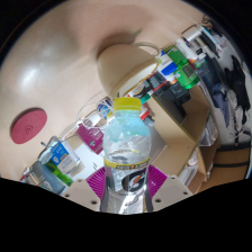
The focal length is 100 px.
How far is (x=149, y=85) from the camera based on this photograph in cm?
42.5

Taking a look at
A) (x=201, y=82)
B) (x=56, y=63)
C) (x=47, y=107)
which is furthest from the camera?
(x=201, y=82)

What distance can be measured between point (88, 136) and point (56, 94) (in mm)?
335

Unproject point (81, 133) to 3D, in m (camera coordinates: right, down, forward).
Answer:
(-0.214, 0.037, 0.432)

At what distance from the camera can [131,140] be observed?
9.1 cm

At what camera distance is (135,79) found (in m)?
0.171

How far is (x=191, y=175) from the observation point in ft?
0.967

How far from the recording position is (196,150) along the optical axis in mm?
416

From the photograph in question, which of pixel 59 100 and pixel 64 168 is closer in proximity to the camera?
pixel 59 100

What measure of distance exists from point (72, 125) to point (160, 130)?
0.519 metres

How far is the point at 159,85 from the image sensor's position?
0.412m

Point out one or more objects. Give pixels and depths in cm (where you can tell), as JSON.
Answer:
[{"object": "round beige table", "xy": [68, 79], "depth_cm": 12.3}, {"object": "dark red disc", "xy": [28, 124]}, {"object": "tan cup-like container", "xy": [120, 64], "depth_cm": 9.4}, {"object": "yellow cap", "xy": [127, 105]}, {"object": "clear plastic bottle", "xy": [126, 152]}]

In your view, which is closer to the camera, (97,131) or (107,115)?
(107,115)

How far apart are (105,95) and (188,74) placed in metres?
0.335

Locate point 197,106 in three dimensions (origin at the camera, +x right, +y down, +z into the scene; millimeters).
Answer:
(585, -158, 643)

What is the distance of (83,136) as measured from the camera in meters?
0.433

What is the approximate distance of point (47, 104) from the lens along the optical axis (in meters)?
0.126

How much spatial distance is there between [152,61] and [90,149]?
0.439 meters
